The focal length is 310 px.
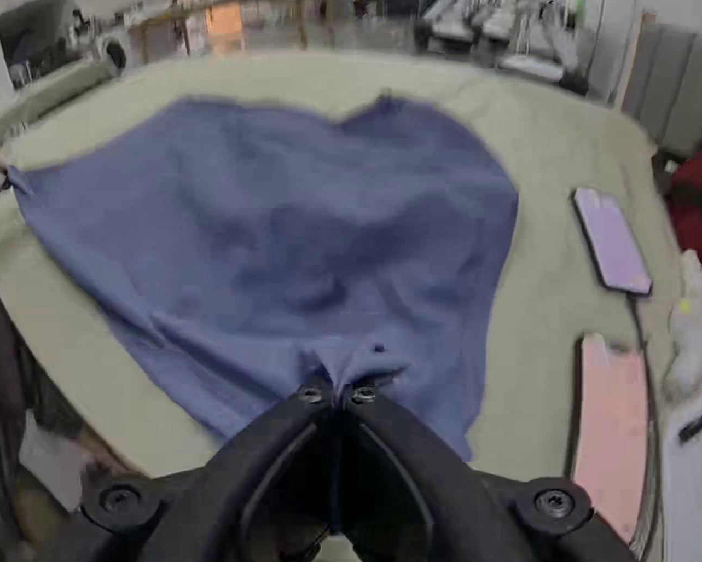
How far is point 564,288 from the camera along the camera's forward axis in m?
0.244

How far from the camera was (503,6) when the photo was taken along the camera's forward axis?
279.9 centimetres

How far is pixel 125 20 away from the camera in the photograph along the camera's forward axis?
5.022 ft

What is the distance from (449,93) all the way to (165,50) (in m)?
2.959

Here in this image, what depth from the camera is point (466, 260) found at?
24.6 cm

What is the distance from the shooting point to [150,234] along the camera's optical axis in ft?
0.928

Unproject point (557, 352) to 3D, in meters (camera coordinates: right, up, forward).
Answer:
(0.157, -0.059, 0.202)

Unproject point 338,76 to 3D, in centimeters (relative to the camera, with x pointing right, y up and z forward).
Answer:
(-2.6, 49.1, 64.1)

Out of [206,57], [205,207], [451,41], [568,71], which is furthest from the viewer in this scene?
[451,41]

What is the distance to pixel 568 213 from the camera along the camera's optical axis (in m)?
0.309

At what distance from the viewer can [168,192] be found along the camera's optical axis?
32.5cm

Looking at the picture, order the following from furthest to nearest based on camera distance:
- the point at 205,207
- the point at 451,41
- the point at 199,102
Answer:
1. the point at 451,41
2. the point at 199,102
3. the point at 205,207

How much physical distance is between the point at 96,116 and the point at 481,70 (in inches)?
47.07

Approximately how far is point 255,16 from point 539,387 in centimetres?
799.3

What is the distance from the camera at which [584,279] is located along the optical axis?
0.816ft

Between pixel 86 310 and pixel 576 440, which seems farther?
pixel 86 310

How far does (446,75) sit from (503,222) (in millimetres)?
643

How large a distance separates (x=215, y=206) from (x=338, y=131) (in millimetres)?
223

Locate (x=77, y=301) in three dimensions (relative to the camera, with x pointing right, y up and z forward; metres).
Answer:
(-0.269, -0.029, 0.229)

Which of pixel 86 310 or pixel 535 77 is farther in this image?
pixel 535 77

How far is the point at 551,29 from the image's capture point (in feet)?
4.580

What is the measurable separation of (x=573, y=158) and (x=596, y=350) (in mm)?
353

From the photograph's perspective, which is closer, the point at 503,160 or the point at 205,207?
the point at 205,207
